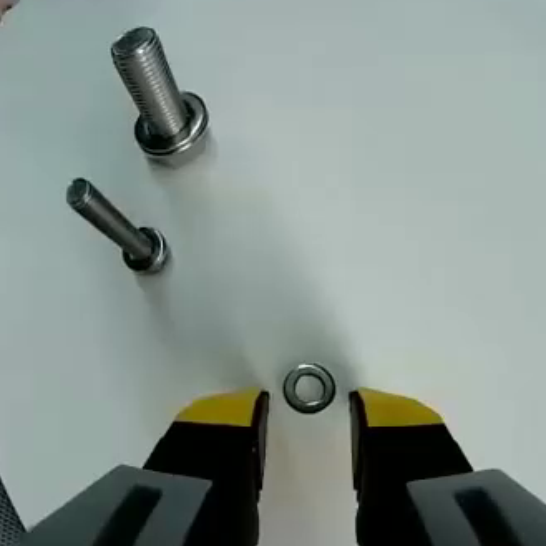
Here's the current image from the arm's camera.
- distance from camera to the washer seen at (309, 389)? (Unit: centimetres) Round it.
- It's 13 cm away.
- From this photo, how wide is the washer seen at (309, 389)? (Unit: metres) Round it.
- It measures about 0.02 m.
